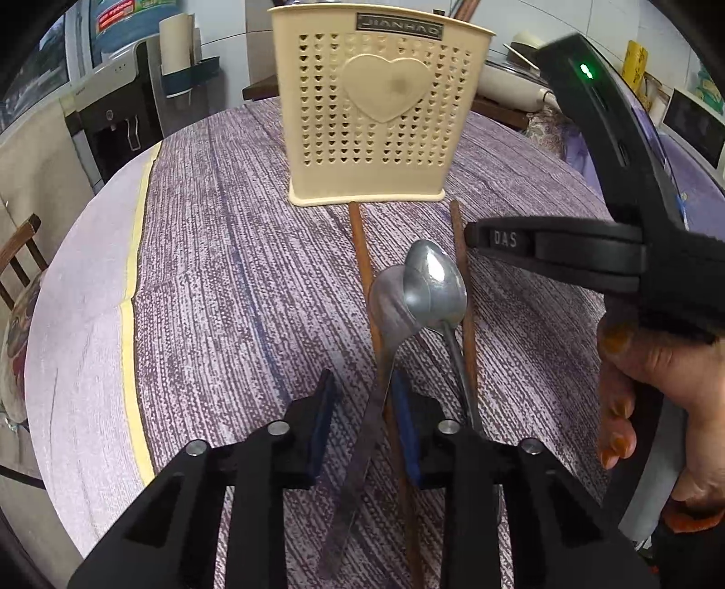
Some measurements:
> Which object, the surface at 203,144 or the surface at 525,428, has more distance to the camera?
The surface at 203,144.
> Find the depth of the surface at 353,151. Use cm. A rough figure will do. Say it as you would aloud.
Eighteen centimetres.
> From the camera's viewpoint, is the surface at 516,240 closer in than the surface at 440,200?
Yes.
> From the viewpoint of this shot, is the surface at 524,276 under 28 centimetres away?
Yes.
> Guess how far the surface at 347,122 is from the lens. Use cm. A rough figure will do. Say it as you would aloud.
Sixteen centimetres.
